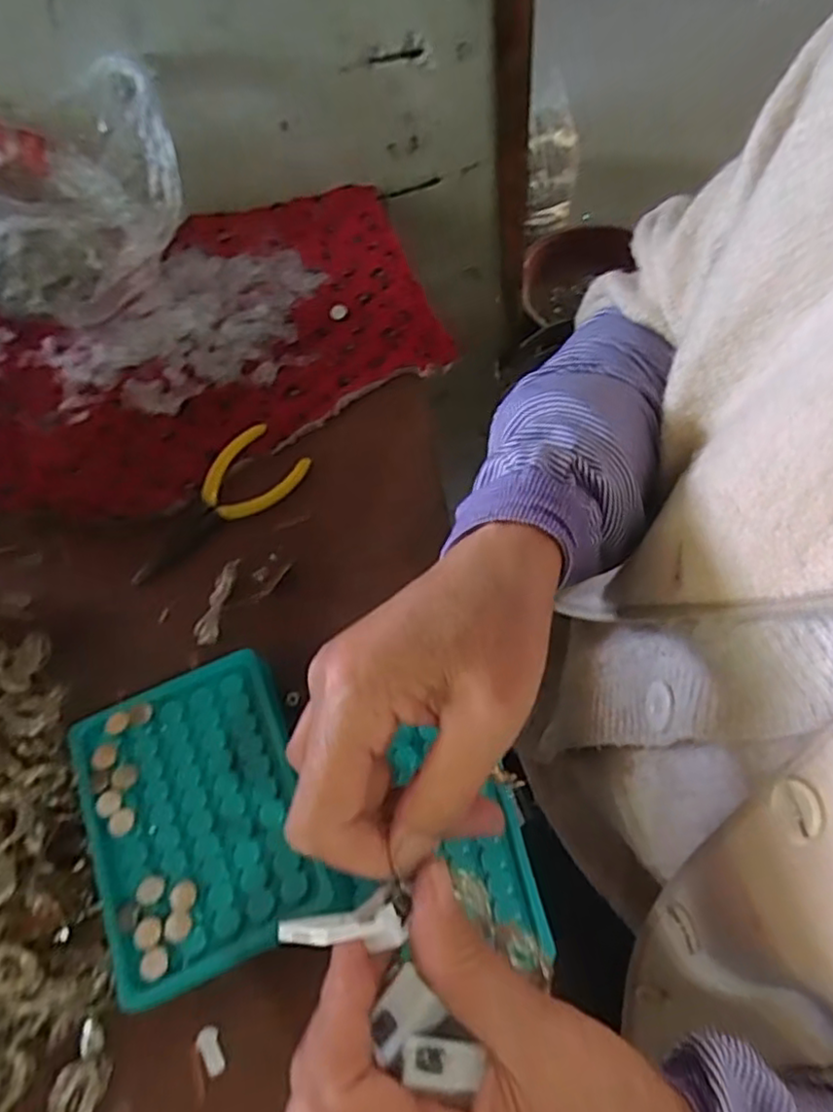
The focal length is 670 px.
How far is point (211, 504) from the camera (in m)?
0.406
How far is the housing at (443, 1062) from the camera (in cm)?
19.5
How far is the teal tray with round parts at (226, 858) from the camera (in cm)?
32.2
